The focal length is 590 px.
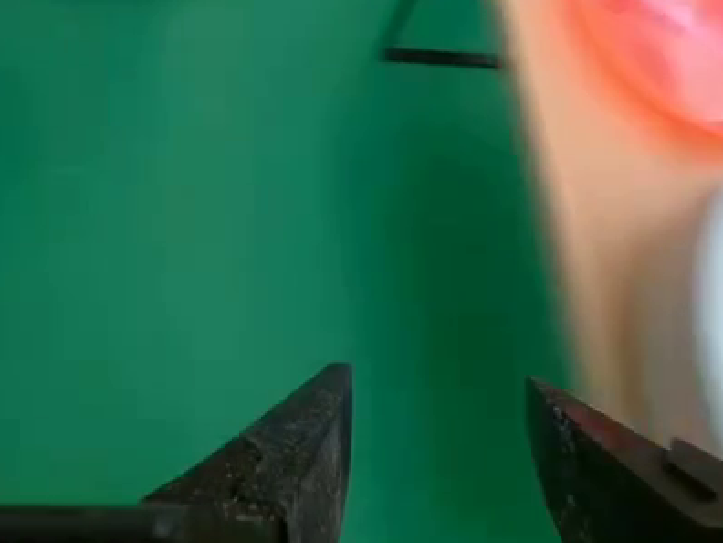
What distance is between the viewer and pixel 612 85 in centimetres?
29.0

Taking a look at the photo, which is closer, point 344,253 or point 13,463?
point 13,463

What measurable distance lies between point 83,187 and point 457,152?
0.248m

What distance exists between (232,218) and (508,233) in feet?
0.635

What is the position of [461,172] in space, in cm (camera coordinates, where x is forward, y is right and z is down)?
(42.7, 7.2, -7.1)

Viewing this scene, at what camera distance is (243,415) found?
329mm

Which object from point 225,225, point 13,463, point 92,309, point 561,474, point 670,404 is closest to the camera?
point 561,474

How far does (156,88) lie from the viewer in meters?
0.372

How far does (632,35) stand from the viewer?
295 millimetres

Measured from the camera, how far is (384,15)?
44.7cm

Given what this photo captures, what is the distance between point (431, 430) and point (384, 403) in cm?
3.5

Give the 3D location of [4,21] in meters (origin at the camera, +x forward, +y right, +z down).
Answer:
(0.355, -0.211, -0.148)

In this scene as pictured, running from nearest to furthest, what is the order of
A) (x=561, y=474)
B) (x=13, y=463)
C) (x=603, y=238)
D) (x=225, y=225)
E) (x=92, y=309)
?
(x=561, y=474)
(x=603, y=238)
(x=13, y=463)
(x=92, y=309)
(x=225, y=225)

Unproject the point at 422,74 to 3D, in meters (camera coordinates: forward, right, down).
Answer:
(0.442, 0.046, -0.146)

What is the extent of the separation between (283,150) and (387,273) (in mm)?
104

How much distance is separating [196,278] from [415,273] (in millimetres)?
139

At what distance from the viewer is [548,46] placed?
28.6 cm

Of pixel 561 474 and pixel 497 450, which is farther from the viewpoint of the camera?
pixel 497 450

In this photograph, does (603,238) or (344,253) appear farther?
(344,253)

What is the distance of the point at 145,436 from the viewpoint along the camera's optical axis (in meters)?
0.311

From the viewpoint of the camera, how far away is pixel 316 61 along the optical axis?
41.7 cm

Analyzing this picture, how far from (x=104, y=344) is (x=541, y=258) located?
11.52 inches

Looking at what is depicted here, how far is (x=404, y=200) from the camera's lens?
40.5 centimetres
